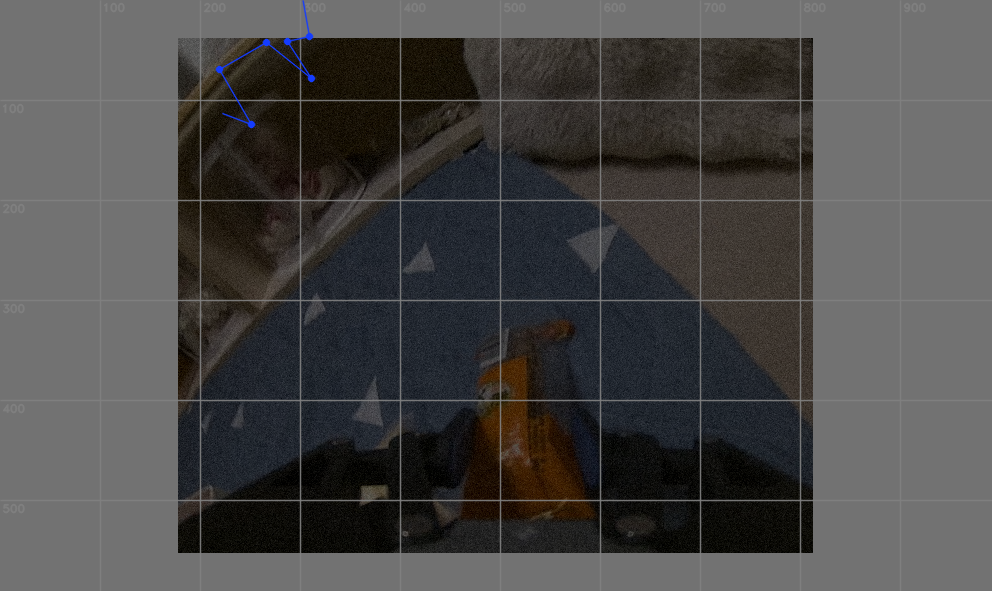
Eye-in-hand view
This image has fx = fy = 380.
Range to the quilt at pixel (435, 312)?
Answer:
Roughly 271 millimetres from the viewpoint.
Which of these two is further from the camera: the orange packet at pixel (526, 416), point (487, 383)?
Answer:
The more distant is point (487, 383).
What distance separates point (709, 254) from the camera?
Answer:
About 210 millimetres from the camera.
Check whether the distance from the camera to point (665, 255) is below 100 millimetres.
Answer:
No
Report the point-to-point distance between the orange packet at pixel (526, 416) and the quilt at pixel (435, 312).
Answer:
It comes to 160 millimetres.
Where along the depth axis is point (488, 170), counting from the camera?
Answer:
Somewhere near 348 millimetres.
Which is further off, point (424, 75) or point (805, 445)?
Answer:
Point (424, 75), I'd say.
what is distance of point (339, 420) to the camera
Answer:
Its depth is about 261 millimetres.
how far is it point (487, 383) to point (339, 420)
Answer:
approx 176 millimetres
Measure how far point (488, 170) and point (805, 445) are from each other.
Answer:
Best guess: 331 millimetres.
